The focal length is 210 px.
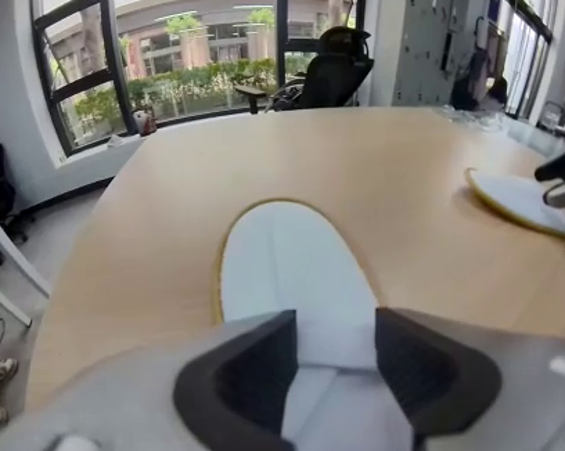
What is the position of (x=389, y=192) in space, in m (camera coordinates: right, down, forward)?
(0.122, -0.037, 0.213)

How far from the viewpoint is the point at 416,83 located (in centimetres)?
144.9

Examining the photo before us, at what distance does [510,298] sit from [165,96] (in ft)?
8.60

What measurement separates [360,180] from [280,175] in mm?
103

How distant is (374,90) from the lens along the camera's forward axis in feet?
5.69

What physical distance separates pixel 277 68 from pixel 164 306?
2372 mm

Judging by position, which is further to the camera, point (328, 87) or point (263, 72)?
point (263, 72)

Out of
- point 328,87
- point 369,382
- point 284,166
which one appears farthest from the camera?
point 328,87

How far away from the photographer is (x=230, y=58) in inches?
68.81

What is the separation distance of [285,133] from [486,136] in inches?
21.32

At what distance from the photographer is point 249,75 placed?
1.90 m

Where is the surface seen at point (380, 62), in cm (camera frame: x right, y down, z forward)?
(88.9, -159.9, 151.6)

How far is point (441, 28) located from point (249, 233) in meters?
2.50

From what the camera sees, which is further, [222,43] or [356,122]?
[222,43]

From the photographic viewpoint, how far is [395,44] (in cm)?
125.6

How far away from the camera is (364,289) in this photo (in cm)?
11.4

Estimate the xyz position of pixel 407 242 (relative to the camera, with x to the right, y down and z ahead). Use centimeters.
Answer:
(10.7, 1.7, 15.7)

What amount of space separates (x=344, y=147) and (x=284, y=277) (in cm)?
27.1

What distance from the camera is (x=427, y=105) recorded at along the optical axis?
1614 mm

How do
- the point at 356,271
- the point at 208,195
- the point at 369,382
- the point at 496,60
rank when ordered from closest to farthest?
the point at 369,382 → the point at 356,271 → the point at 208,195 → the point at 496,60

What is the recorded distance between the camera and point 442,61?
128.5 cm

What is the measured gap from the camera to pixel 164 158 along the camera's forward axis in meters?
0.35
